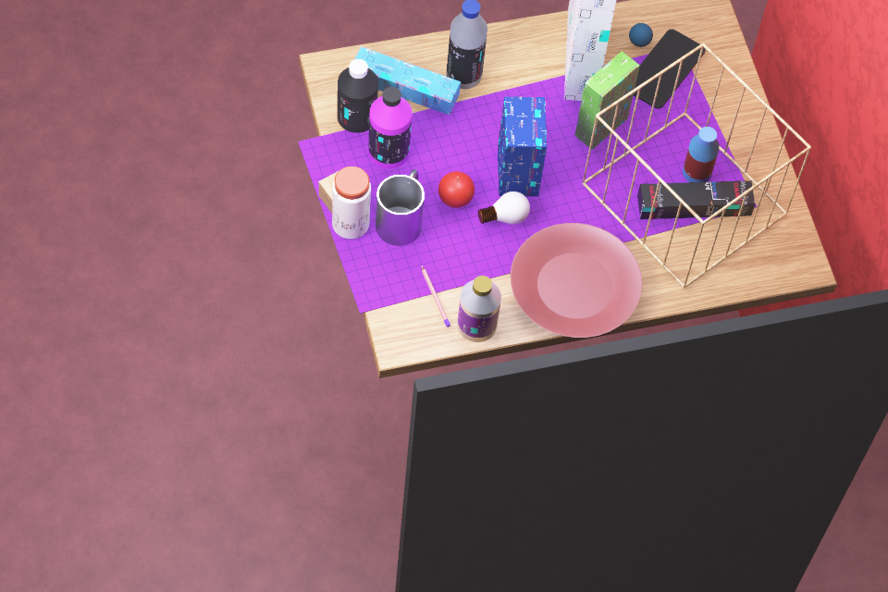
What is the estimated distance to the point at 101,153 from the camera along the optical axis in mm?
4589

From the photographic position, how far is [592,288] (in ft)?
11.573

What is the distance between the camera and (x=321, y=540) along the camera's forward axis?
4.180 meters

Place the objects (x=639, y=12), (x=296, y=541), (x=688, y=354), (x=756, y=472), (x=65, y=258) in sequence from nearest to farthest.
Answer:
(x=688, y=354) → (x=756, y=472) → (x=639, y=12) → (x=296, y=541) → (x=65, y=258)

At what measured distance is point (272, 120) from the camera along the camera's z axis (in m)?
4.652

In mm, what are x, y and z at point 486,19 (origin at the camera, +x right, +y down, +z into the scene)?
(93, -612, 4814)

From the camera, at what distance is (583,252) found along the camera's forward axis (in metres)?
3.558

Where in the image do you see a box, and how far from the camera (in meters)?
(604, 95), 3.530 meters

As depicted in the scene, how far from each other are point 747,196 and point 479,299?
1.709ft

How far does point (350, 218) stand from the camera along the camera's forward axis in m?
3.491

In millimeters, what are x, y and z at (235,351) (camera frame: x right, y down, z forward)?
(-420, 113, 4372)

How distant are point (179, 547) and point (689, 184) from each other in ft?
4.141

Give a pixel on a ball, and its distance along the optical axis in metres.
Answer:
[641,34], 3.745 metres

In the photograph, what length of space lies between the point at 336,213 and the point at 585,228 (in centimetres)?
41.2

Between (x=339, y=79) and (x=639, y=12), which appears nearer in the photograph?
(x=339, y=79)

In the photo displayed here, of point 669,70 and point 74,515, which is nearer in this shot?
point 669,70

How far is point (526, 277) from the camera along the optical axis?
3.522 metres

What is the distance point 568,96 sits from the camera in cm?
370.4

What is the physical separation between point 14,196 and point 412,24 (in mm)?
954
